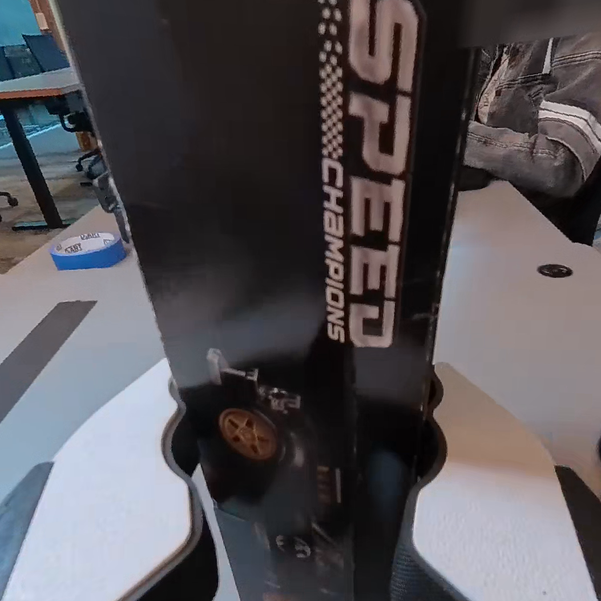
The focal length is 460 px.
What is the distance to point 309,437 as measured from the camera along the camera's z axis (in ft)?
0.30

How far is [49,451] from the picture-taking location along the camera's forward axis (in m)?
0.32

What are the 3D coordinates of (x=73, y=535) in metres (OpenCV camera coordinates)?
(-0.036, 0.038, 0.067)

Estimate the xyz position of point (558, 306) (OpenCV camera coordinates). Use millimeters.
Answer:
(250, 12, 444)

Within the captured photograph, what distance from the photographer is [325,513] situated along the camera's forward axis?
0.331 feet

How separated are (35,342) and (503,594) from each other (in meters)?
0.51

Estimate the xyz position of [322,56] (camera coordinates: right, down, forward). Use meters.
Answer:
(0.003, -0.026, 0.060)

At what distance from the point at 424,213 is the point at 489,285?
46.8 cm

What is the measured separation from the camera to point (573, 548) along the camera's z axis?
6.5cm

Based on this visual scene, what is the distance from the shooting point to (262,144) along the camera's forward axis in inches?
2.64

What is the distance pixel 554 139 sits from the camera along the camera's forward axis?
0.84 metres

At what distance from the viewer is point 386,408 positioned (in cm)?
8.6

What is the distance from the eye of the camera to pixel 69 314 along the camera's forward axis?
520 mm

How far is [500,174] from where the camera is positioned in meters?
0.88
